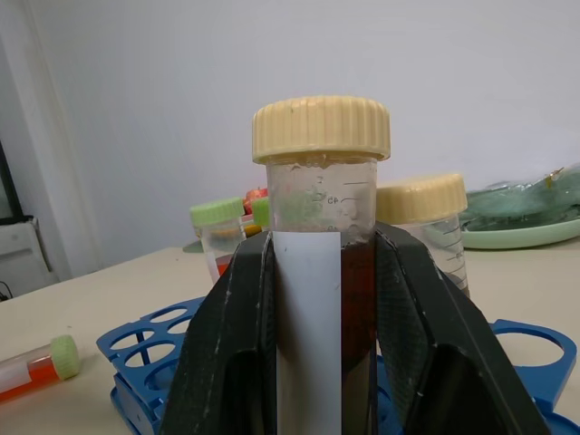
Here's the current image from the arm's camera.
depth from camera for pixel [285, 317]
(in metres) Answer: Maybe 0.079 m.
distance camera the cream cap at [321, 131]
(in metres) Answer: It's about 0.071 m away.
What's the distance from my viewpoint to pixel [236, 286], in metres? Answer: About 0.066 m.
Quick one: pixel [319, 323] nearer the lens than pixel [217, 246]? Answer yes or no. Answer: Yes
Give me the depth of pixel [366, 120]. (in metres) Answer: Around 0.074 m.
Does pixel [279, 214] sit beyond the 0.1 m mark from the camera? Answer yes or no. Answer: No
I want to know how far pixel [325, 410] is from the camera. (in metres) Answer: Roughly 0.077 m from the viewpoint.
